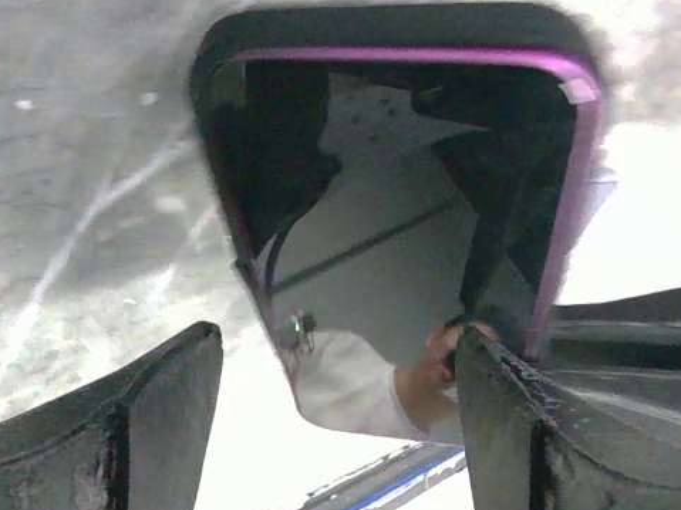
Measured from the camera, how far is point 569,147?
106mm

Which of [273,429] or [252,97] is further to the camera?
[273,429]

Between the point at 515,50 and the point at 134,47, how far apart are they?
0.069 m

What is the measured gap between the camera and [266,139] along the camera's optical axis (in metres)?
0.116

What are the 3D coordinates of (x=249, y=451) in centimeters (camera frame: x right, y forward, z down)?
(-3.9, 26.5, 8.5)

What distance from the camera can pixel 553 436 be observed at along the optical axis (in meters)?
0.079

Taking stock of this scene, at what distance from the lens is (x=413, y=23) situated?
100 mm

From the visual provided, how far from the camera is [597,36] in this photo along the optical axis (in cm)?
21.2

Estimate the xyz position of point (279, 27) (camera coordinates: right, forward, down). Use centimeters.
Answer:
(-1.0, 10.4, -3.8)

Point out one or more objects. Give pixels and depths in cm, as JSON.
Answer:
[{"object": "phone case", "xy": [387, 22], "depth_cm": 10.2}]

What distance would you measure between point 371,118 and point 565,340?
0.316 feet

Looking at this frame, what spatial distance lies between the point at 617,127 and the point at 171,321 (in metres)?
0.215

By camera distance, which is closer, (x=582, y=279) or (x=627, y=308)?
(x=627, y=308)

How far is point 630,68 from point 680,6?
28 millimetres

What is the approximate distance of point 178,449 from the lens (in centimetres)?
11.8

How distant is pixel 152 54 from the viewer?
0.118 m

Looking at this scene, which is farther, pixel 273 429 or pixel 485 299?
pixel 273 429

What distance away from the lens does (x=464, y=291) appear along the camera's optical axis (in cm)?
14.2
